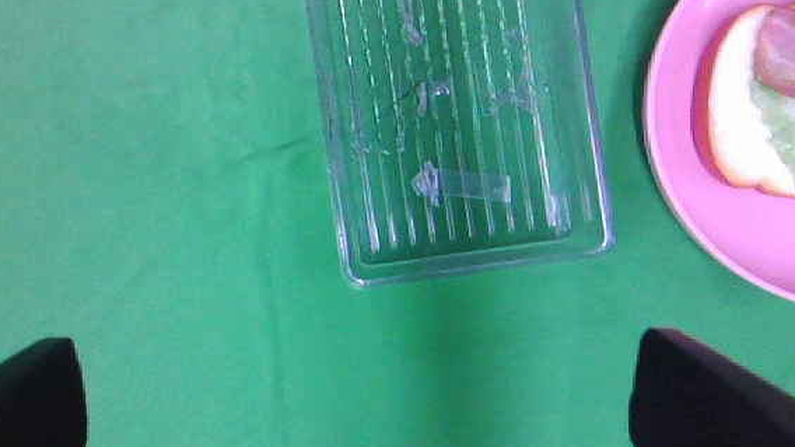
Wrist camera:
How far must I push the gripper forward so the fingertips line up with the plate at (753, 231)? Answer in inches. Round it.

9 inches along the approach axis.

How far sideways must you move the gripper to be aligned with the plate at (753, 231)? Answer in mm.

Roughly 217 millimeters right for the plate at (753, 231).

